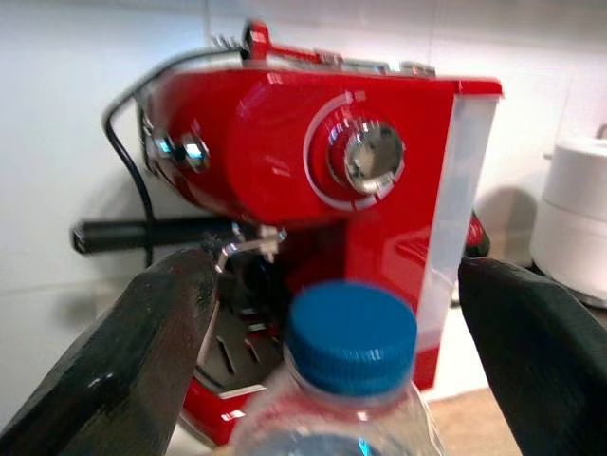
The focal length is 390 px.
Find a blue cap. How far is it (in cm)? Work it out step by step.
Position in the image: (350, 327)
Edges: (286, 331), (414, 348)
Size in pixels = √((414 − 286)² + (348 − 331)²) = 129 px
Real size ≈ 2.9 cm
Distance from the camera = focal length × real size ÷ size in pixels = 390 × 2.9 ÷ 129 = 8.8 cm
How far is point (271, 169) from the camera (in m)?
0.215
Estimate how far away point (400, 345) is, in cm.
8.2
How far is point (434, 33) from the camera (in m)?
0.476
